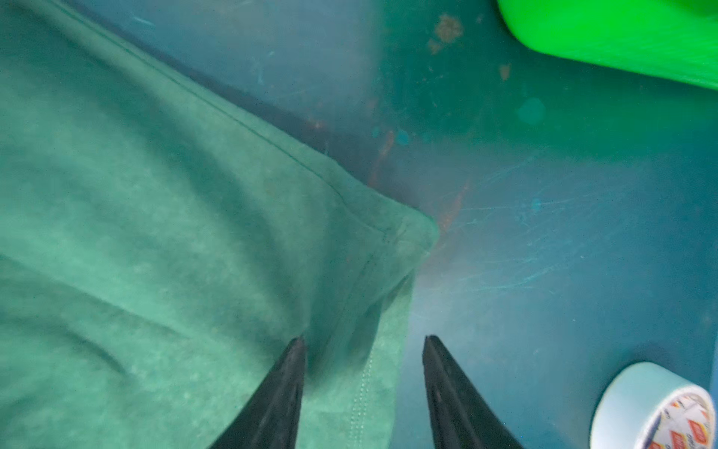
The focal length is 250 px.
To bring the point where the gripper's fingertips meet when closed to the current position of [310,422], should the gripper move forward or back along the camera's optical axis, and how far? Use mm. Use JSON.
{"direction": "forward", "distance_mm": 36}

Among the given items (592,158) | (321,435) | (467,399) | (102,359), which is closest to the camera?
(467,399)

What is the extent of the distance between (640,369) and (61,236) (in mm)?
341

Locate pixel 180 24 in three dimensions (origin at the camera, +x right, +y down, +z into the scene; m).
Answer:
(-0.072, -0.070, 0.100)

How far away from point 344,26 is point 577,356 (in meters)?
0.25

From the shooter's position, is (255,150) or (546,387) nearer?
(255,150)

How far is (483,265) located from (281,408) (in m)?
0.13

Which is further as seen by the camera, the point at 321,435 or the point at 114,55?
the point at 321,435

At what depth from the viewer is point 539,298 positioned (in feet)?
0.54

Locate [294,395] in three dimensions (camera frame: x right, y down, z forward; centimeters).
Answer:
(-2.1, 5.5, 8.0)

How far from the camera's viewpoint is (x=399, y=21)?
0.12 m

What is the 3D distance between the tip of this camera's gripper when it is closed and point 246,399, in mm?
61

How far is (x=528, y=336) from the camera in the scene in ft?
0.54

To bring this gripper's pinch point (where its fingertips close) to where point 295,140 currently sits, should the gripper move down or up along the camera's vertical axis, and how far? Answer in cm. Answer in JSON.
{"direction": "up", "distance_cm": 8.0}

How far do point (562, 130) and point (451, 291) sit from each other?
0.12 metres

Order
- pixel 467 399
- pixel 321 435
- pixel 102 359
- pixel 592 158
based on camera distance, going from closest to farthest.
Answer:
pixel 467 399 → pixel 102 359 → pixel 321 435 → pixel 592 158

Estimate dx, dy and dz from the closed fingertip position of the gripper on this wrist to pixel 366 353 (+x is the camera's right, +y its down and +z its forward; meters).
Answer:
(0.004, 0.017, 0.033)

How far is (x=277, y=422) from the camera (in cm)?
6.6

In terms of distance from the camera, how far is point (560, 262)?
6.53 inches

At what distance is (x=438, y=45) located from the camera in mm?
131

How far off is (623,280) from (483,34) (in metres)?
0.19

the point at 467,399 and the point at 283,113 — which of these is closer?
the point at 467,399

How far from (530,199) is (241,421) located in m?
0.17

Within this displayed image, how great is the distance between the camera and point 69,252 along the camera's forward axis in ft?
0.27

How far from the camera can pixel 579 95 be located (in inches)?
6.23

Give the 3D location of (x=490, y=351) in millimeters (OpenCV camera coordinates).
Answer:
(82, 82, 157)

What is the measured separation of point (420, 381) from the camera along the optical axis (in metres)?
0.15
